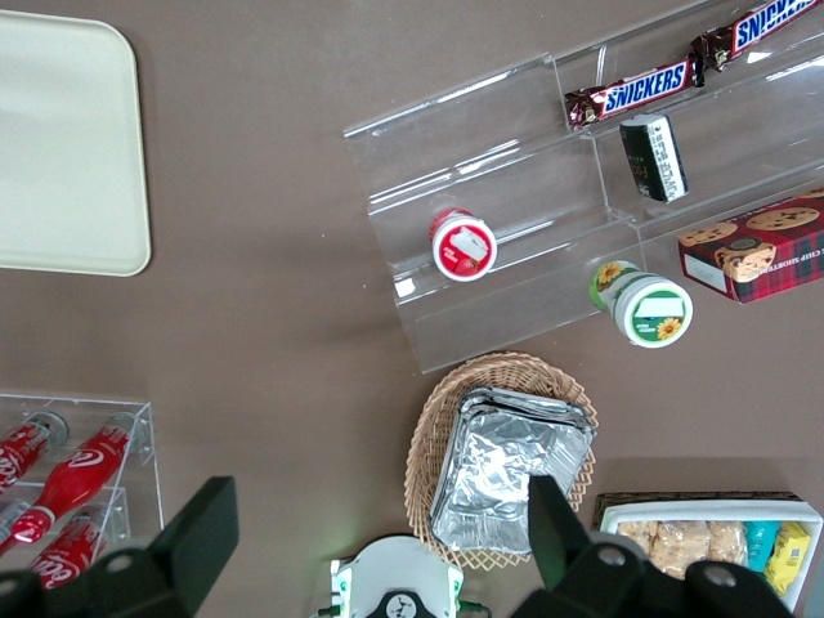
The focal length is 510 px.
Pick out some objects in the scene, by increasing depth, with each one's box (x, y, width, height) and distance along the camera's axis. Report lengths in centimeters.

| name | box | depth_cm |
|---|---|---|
| white green-labeled jar | [590, 260, 103, 88] | 37.6 |
| white red-lidded cup | [429, 207, 68, 75] | 41.4 |
| small black box | [621, 115, 67, 87] | 42.1 |
| chocolate bar | [565, 57, 129, 73] | 47.0 |
| silver foil package | [430, 388, 165, 166] | 56.7 |
| clear plastic tray | [345, 0, 479, 371] | 57.4 |
| wicker basket | [404, 353, 193, 217] | 61.9 |

